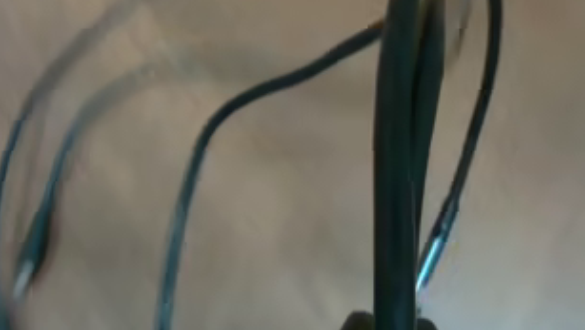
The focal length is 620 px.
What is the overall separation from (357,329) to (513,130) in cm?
33.9

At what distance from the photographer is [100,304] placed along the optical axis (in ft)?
1.19

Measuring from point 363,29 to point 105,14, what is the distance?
16.7 cm

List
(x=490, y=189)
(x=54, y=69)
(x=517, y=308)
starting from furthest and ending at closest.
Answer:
(x=54, y=69)
(x=490, y=189)
(x=517, y=308)

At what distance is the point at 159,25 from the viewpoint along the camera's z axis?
1.370 ft

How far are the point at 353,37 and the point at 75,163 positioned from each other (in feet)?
0.62

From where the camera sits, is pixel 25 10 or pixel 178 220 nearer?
pixel 178 220

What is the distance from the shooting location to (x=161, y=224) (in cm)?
37.6

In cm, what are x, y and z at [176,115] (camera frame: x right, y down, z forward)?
(-6.9, -3.1, 39.8)

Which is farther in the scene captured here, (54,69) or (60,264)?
(54,69)

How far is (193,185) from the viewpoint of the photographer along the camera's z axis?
0.38 meters

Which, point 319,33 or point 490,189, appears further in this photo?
point 319,33

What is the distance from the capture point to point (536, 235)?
14.66 inches

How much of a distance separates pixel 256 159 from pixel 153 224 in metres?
0.07

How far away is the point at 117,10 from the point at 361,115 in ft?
0.57

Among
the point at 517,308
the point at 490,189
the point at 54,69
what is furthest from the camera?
the point at 54,69

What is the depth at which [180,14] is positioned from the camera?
0.42 m

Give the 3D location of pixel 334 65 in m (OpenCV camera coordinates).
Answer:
(0.029, -0.066, 0.409)

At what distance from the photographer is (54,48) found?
0.41m

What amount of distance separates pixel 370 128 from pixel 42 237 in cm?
19.7

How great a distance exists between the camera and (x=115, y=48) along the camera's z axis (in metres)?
0.41

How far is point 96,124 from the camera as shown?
0.40 m

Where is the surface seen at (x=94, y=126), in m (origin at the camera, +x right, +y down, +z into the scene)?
(-0.116, -0.024, 0.395)
